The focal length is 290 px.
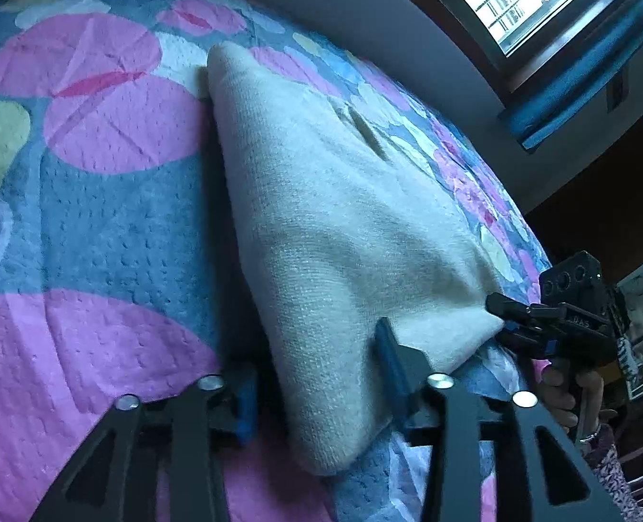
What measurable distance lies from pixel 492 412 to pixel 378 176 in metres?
0.150

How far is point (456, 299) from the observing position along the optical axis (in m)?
0.179

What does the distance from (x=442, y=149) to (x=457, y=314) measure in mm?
463

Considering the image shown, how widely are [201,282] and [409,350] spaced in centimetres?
8.3

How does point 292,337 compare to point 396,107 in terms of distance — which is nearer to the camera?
point 292,337

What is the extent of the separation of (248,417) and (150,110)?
6.50 inches

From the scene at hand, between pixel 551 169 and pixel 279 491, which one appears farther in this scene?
pixel 551 169

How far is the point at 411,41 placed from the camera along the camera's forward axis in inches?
24.89

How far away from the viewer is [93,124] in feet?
0.337

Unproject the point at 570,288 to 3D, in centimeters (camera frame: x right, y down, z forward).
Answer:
(26.7, 3.2, 22.7)

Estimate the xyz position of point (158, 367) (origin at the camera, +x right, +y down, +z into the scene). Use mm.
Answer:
(-53, 35, 81)

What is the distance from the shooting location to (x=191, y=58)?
0.191 meters

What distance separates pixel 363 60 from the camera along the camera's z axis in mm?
572

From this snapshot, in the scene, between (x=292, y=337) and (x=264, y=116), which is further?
(x=264, y=116)

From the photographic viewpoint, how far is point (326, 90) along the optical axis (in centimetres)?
33.1

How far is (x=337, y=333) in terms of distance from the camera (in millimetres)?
94

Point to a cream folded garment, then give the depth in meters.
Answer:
(337, 220), 0.119 meters

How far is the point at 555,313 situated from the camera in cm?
17.9
